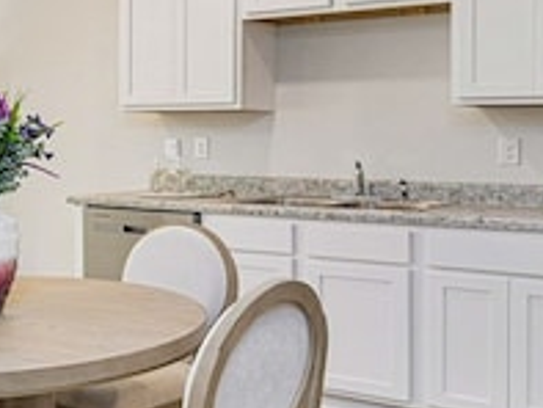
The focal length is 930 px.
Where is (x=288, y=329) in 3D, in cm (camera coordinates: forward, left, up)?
(181, -3, -24)

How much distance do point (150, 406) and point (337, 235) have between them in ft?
4.82

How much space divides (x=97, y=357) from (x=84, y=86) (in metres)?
3.56

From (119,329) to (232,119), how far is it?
8.73 ft

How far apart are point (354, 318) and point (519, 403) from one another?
26.7 inches

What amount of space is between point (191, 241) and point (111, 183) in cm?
237

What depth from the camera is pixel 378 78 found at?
166 inches

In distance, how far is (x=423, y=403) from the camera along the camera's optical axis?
3668mm

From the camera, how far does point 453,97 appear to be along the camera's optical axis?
12.4ft

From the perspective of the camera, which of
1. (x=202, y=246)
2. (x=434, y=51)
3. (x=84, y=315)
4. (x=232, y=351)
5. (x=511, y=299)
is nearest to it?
(x=232, y=351)

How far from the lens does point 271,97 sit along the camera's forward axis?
14.7 ft

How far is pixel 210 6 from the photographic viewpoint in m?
4.26

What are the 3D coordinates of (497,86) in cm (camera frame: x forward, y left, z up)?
(363, -85, 45)

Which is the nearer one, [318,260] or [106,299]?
[106,299]

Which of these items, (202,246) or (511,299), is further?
(511,299)

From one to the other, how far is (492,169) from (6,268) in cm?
236

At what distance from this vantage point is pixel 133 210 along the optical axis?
4.24 m

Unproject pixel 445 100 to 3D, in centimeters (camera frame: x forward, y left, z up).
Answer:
(405, -73, 45)

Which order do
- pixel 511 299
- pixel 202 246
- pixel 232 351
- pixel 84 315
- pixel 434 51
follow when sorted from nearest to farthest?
pixel 232 351
pixel 84 315
pixel 202 246
pixel 511 299
pixel 434 51

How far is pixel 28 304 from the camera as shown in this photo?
2357mm

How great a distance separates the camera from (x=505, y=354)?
3474 mm

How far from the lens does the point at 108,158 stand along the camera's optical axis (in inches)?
202
